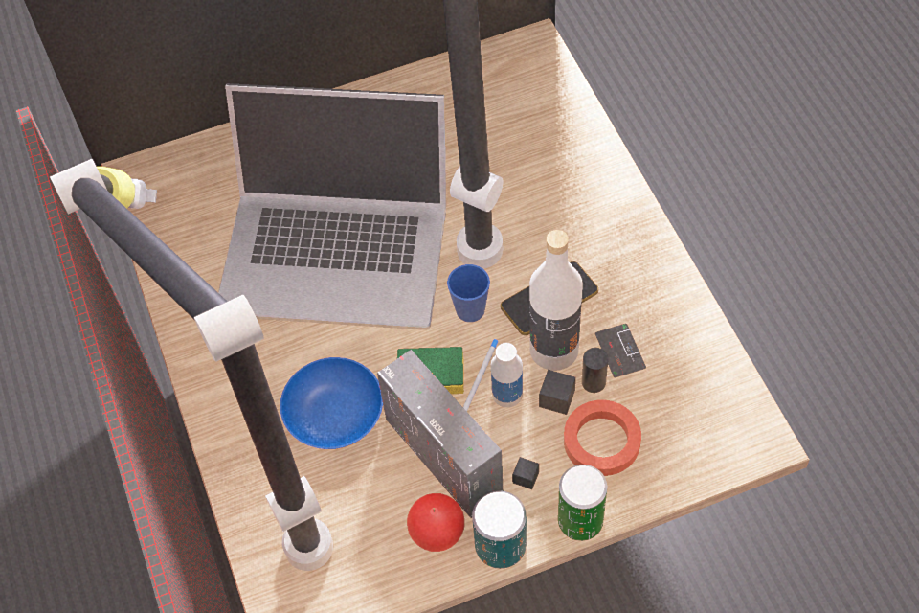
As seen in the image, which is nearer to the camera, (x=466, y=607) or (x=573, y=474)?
(x=573, y=474)

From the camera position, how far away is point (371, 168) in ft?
7.448

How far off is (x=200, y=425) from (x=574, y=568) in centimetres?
99.7

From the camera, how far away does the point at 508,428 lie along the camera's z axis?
2.098 meters

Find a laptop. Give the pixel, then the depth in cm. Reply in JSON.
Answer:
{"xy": [337, 204], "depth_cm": 231.9}

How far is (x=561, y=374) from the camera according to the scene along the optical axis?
2.093 meters

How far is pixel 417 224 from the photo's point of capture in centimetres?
229.1

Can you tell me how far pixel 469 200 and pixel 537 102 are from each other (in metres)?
0.398

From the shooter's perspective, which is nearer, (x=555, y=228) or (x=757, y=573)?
(x=555, y=228)

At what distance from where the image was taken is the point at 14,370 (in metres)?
3.120

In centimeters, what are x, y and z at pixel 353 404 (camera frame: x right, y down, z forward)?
(-16.1, 15.0, 212.7)

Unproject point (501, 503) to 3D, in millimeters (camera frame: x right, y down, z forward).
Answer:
(57, 270, 1915)

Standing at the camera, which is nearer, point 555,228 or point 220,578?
point 555,228

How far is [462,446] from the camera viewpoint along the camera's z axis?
192.2 centimetres

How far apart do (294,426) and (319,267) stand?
292mm

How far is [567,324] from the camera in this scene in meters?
2.038

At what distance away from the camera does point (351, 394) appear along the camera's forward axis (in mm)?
2137

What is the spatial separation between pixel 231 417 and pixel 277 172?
427 mm
